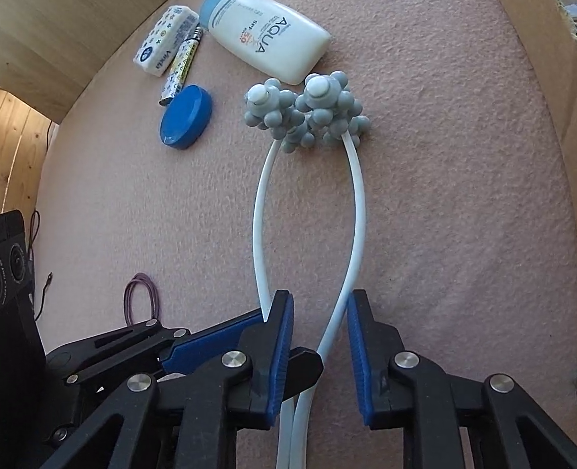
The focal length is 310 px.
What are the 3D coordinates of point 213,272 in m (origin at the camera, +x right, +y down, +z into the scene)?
(-0.045, 0.022, 0.182)

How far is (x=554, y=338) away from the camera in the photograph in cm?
8.2

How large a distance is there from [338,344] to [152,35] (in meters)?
0.33

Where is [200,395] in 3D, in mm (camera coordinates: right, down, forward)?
(-22, 39, 67)

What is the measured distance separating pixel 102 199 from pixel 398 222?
31.0 cm

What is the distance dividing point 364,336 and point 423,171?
7.4cm

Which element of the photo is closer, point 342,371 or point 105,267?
point 342,371

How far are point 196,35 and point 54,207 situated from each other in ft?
1.37

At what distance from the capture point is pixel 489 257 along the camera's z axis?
102 millimetres

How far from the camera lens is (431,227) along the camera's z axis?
4.63 inches

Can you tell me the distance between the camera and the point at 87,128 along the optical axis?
0.40 metres

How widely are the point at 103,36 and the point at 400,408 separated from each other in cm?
61.1

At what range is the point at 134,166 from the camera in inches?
10.47

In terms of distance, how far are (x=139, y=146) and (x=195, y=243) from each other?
0.14 metres

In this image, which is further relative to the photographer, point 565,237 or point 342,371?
point 342,371

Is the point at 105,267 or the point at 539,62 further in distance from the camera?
the point at 105,267

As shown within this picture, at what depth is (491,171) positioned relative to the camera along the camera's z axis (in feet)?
0.35

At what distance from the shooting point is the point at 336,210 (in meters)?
0.14

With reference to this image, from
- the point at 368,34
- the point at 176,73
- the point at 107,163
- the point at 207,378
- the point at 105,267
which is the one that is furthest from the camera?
the point at 107,163

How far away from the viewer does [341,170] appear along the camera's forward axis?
0.475ft

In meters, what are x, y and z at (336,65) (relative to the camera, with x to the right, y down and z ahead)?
(0.025, -0.094, 0.156)

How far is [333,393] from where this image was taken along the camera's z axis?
13.0cm

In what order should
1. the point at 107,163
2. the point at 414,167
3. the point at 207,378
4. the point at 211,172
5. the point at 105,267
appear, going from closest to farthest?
the point at 207,378, the point at 414,167, the point at 211,172, the point at 105,267, the point at 107,163
